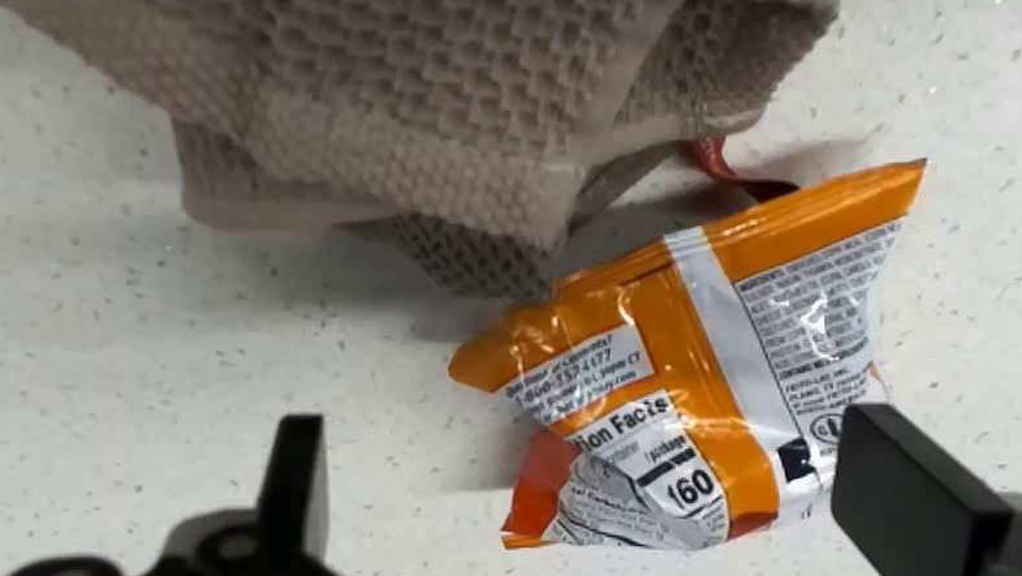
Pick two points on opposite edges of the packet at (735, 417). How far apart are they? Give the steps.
Physical span ≈ 7.8 cm
Edge pixels: (675, 232), (770, 525)
Span in the image = √((770 - 675)² + (525 - 232)²) = 308 px
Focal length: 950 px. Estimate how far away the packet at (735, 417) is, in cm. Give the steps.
Distance = focal length · physical span / span in the image = 950 · 7.8 / 308 = 24.1 cm
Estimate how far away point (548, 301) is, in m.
0.227
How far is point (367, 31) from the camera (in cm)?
15.4
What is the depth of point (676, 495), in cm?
23.7
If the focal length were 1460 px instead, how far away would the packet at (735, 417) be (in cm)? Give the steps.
Distance = focal length · physical span / span in the image = 1460 · 7.8 / 308 = 37.0 cm
